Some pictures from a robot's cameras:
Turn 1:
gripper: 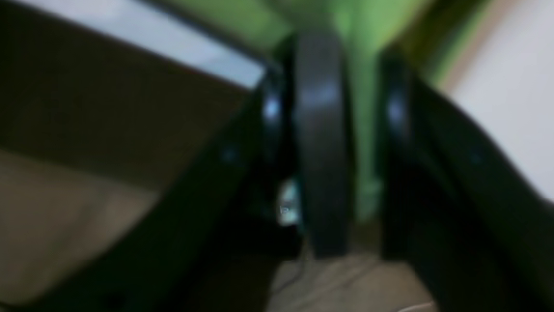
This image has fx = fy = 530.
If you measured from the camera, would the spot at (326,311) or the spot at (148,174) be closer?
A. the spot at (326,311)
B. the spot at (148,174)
B
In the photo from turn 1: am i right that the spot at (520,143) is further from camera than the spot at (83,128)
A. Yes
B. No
B
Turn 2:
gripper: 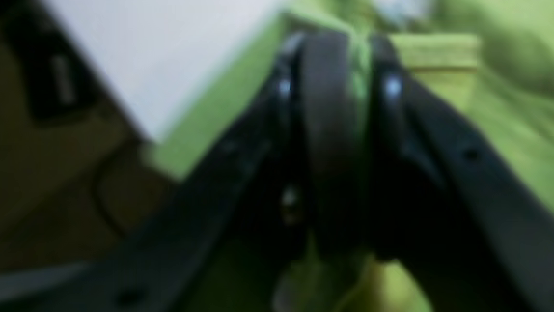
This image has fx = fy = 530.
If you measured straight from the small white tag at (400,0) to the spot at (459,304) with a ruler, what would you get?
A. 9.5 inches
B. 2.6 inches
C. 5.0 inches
C
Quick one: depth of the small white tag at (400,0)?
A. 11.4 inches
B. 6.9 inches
B
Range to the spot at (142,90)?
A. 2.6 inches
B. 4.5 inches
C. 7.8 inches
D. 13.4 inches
C
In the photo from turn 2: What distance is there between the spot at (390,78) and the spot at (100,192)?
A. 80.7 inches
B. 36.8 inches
B
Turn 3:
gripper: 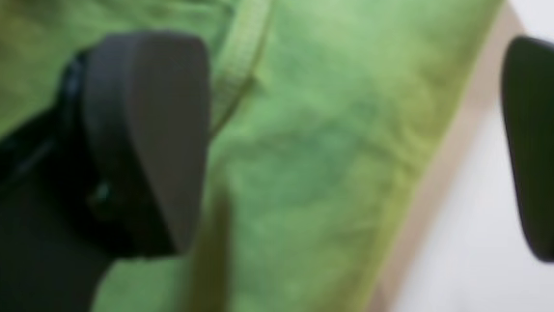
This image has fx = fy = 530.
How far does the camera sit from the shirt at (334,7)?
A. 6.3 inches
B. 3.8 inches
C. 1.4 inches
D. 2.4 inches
A
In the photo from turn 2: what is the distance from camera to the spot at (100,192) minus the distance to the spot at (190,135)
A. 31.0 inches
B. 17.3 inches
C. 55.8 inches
A
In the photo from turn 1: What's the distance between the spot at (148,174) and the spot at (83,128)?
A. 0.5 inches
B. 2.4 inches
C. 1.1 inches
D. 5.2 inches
D
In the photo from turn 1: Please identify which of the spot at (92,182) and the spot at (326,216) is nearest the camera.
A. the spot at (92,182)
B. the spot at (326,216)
B
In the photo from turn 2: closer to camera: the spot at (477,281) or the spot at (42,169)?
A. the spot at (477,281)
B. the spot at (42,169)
A
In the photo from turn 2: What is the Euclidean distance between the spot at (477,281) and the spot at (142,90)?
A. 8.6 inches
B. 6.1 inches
B
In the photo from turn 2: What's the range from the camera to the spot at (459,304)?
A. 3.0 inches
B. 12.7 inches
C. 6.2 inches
A
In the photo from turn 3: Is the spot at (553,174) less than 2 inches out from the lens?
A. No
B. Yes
A
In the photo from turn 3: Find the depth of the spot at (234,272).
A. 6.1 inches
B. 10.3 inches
A
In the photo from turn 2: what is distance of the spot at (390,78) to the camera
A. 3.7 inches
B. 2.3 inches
A
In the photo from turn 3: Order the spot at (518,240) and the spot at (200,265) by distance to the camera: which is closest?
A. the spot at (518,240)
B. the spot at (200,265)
B
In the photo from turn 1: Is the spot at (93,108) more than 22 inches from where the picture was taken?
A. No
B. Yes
B
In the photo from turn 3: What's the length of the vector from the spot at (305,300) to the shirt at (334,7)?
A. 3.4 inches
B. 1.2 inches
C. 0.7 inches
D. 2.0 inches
A
